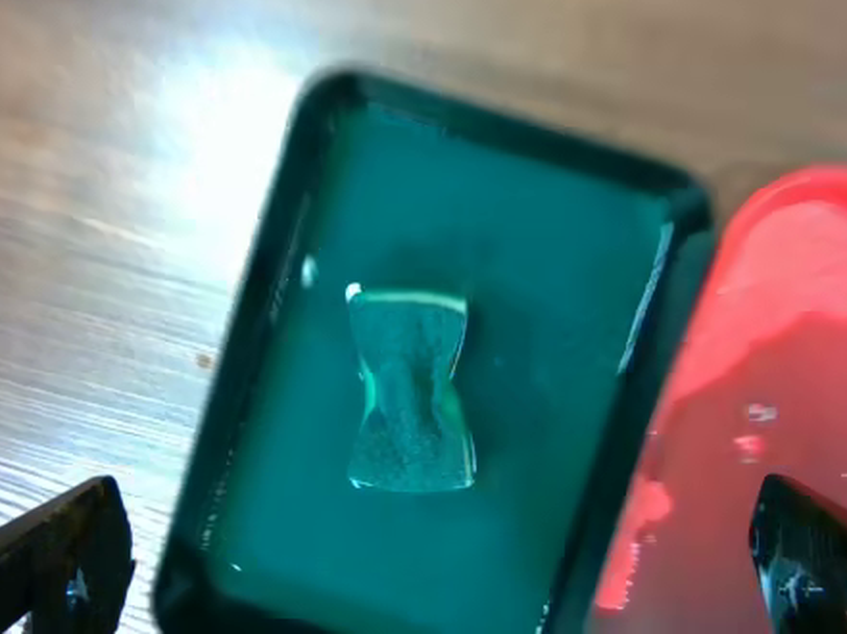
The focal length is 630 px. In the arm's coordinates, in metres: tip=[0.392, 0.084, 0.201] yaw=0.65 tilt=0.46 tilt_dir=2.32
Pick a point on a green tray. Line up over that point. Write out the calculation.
Green tray: at (442, 567)
Going straight down, the gripper lands at: (462, 361)
Offset right in the picture ≈ -0.008 m
Offset up in the picture ≈ -0.102 m
Picture right, in the arm's axes = (cos(yaw), sin(yaw)) = (cos(0.65), sin(0.65)) = (0.796, 0.605)
Picture up, in the arm's axes = (-sin(yaw), cos(yaw)) = (-0.605, 0.796)
Move = offset right × picture right + offset up × picture up = -0.008 × (0.796, 0.605) + (-0.102) × (-0.605, 0.796) = (0.055, -0.086) m
New position = tip + move = (0.392, 0.084) + (0.055, -0.086) = (0.447, -0.002) m
Length of the move = √(0.055² + (-0.086)²) = 0.102 m
Lined up before moving (within 0.02 m)? 0.102 ≥ 0.02, so no
